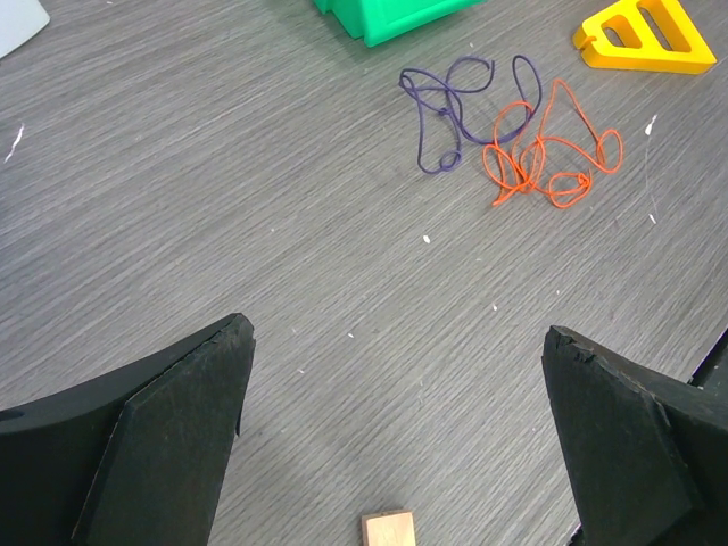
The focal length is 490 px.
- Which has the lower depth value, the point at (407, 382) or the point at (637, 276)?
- The point at (407, 382).
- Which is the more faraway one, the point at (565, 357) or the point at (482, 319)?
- The point at (482, 319).
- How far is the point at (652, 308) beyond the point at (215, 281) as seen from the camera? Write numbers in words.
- Forty-eight millimetres.
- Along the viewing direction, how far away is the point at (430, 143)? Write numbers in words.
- Three hundred forty-one millimetres.
